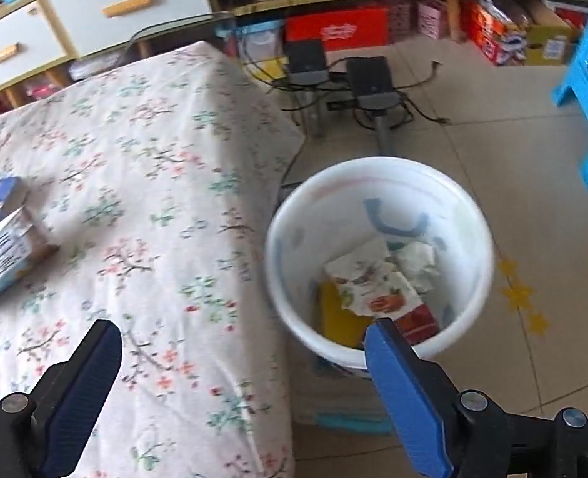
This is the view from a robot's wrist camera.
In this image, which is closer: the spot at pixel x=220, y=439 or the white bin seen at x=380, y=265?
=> The spot at pixel x=220, y=439
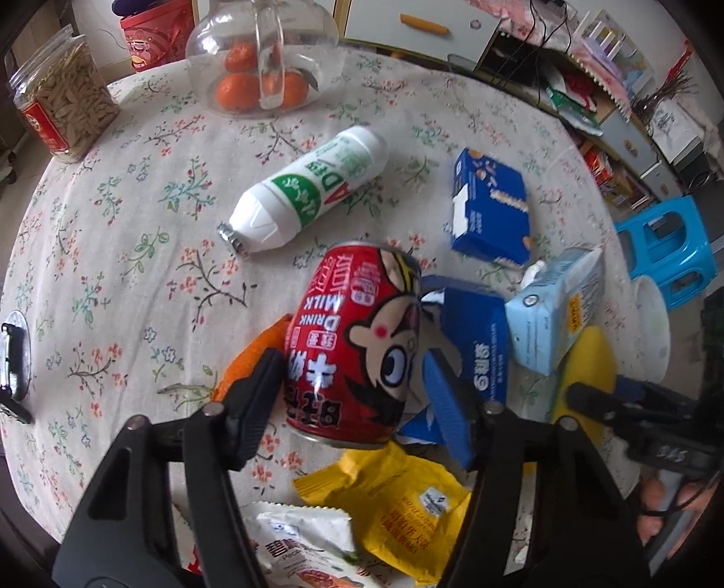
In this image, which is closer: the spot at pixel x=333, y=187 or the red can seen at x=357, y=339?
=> The red can seen at x=357, y=339
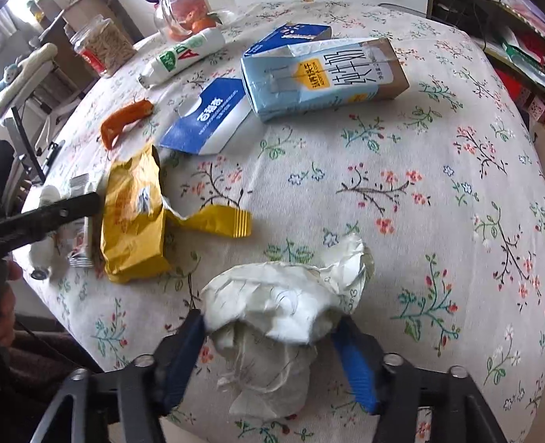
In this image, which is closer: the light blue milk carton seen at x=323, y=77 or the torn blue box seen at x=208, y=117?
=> The light blue milk carton
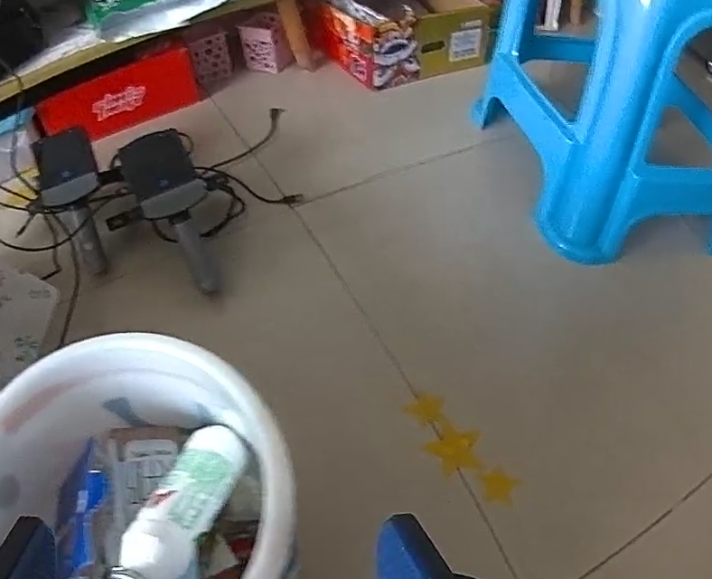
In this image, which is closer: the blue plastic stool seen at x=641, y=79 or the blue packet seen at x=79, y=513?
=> The blue packet
